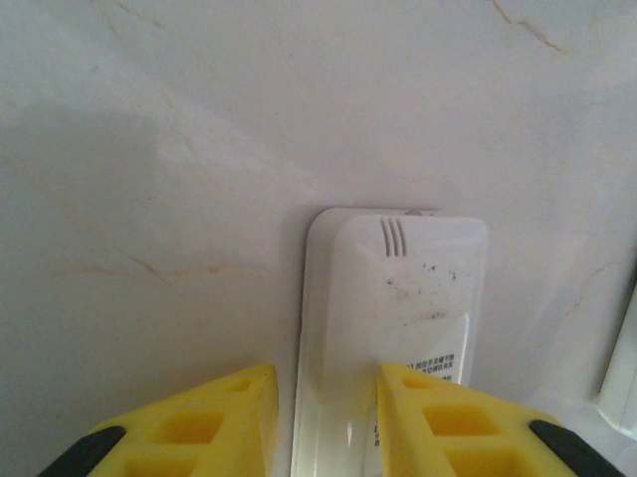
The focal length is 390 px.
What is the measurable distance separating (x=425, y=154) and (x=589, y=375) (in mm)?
160

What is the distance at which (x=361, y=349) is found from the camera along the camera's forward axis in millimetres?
91

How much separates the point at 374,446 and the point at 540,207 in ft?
0.35

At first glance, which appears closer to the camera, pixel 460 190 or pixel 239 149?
pixel 239 149

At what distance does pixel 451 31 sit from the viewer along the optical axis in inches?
4.37

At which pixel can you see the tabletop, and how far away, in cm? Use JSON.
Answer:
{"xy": [180, 149], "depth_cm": 7.9}

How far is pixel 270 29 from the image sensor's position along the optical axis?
0.278 feet

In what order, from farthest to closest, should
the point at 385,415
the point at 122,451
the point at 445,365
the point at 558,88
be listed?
the point at 558,88 > the point at 445,365 > the point at 385,415 > the point at 122,451

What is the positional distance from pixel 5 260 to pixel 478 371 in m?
0.14

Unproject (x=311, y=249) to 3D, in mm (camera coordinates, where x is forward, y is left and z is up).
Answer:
(96, 2, -3)

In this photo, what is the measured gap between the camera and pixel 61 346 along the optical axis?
7.4 cm

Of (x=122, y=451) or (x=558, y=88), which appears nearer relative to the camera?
(x=122, y=451)

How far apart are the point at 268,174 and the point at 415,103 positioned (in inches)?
1.91

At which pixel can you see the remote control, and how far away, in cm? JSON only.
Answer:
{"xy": [398, 288], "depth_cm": 9.4}

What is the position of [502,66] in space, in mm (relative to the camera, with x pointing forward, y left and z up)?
(125, -59, 55)

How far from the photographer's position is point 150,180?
7.7cm

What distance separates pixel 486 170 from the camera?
5.05 inches

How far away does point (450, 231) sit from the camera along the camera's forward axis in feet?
0.33

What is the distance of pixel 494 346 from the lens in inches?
5.77
